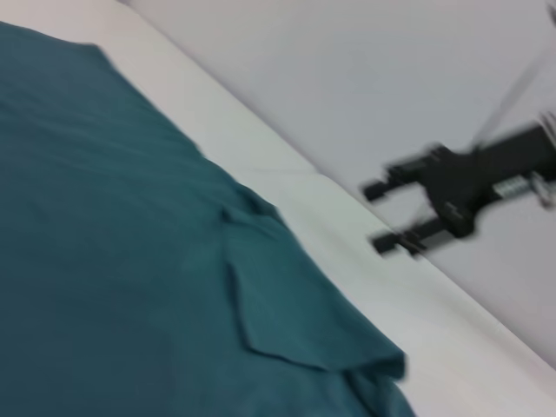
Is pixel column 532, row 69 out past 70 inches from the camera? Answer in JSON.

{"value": false}

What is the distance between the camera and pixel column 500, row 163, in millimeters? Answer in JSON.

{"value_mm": 458}

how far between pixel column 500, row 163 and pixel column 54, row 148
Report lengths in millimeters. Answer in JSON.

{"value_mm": 393}

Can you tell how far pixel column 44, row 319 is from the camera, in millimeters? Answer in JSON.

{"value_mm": 316}

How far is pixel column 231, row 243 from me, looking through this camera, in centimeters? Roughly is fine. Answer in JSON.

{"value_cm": 52}

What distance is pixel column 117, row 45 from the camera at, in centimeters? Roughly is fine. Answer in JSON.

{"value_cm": 85}

